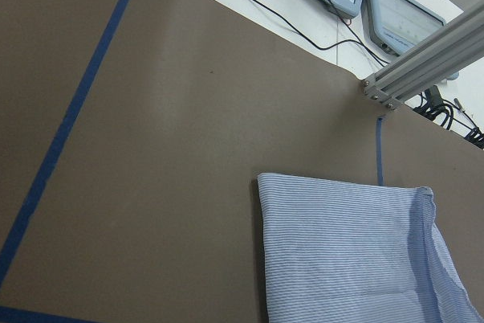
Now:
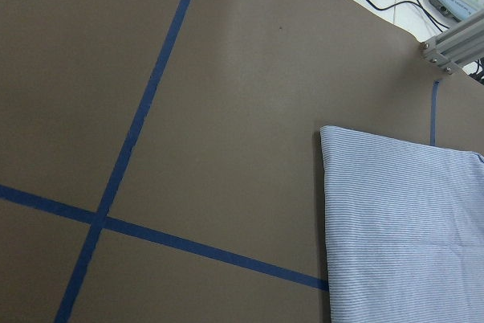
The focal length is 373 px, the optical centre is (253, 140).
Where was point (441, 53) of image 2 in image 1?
[382, 89]
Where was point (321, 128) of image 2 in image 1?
[258, 176]
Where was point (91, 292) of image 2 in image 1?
out of view
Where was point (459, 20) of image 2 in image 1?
[399, 56]
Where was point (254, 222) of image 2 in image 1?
[181, 290]
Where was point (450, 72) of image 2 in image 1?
[393, 108]
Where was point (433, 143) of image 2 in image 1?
[380, 182]
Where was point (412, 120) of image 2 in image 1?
[356, 159]
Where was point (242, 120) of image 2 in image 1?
[166, 173]
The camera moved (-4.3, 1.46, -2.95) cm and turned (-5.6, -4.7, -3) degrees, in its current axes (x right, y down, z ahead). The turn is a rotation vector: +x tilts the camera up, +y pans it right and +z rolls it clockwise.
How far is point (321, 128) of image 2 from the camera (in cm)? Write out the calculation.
Same point in image 1: (258, 176)
Lens distortion: small
With the camera's turn undone = (258, 176) rotated by (5.6, 4.7, 3) degrees = (288, 141)
Disparity in x = 288 - 321 = -33 px
Pixels from centre = 288 - 253 = 35 px
Depth = (focal length * move right - pixels from centre * move ahead) / disparity = (373 * (-4.3) - 35 * (-2.95)) / (-33) = (-1603.9 - (-103.25)) / (-33) = -1500.65 / (-33) = 45.5 cm
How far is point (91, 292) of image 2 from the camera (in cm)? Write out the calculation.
Same point in image 1: out of view, so can't triangulate
Estimated depth ≈ 29.3 cm
